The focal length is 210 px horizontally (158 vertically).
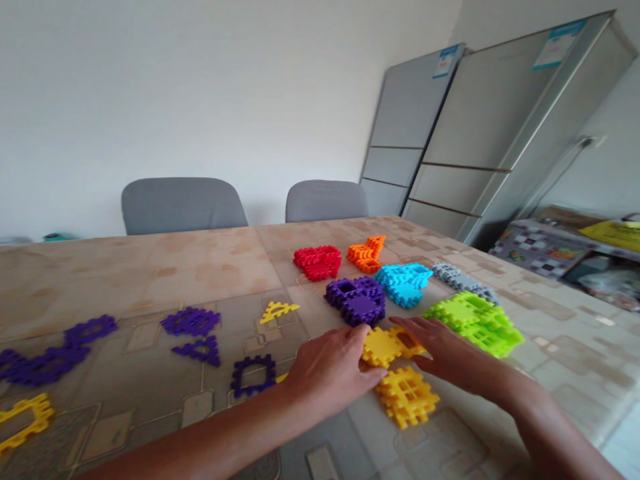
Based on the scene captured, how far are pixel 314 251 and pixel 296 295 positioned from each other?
14.8cm

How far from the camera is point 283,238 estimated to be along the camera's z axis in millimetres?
665

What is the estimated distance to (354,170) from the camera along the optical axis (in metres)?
1.972

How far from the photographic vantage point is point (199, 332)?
1.078ft

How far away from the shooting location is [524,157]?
1.032 metres

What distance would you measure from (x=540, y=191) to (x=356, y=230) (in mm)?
1427

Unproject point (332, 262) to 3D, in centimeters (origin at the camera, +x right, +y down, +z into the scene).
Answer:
(3.0, 7.1, 51.2)

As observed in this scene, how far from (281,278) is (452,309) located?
33.1cm

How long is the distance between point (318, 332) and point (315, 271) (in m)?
0.164

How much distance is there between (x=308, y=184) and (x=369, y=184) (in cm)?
113.9

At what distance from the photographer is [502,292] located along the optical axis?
47.7 centimetres

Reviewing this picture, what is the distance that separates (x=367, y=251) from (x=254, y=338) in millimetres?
354

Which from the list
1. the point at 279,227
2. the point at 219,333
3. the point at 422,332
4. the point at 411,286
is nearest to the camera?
the point at 422,332

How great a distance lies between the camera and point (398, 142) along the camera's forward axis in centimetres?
152.1

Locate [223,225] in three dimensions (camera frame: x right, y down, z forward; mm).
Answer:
(-419, -83, 911)

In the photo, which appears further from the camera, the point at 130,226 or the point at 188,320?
the point at 130,226

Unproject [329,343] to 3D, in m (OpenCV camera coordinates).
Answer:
(0.011, 0.164, 0.253)

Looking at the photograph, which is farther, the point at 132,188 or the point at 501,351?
the point at 132,188

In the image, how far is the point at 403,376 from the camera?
0.266 meters

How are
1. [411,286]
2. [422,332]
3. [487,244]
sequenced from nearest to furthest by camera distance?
[422,332], [411,286], [487,244]

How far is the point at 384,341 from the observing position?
30.1 cm

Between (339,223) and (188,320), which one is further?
(339,223)

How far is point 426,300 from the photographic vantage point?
0.432 metres
